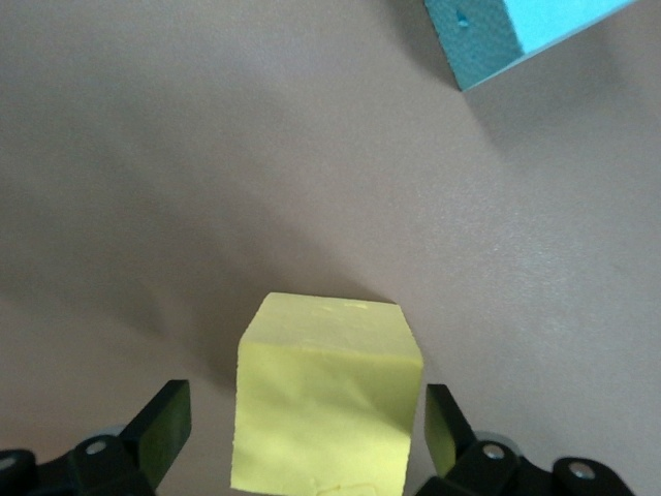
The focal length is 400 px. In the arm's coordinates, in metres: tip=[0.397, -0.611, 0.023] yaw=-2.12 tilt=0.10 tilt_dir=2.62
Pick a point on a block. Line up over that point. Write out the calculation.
Block: at (325, 404)
Spot straight below the gripper: (308, 403)
Gap right in the image ≈ 0.008 m
Gap up in the image ≈ 0.016 m
Image right, in the arm's axes = (cos(yaw), sin(yaw)) = (cos(-2.12), sin(-2.12)) = (-0.522, -0.853)
Image up, in the arm's axes = (-sin(yaw), cos(yaw)) = (0.853, -0.522)
Move = gap right × image right + gap up × image up = 0.008 × (-0.522, -0.853) + 0.016 × (0.853, -0.522) = (0.009, -0.015) m
Target = tip + move = (0.397, -0.611) + (0.009, -0.015) = (0.406, -0.626) m
Distance to move = √(0.009² + (-0.015)²) = 0.017 m
Lined up to begin with (within 0.02 m)? 0.017 < 0.02, so yes
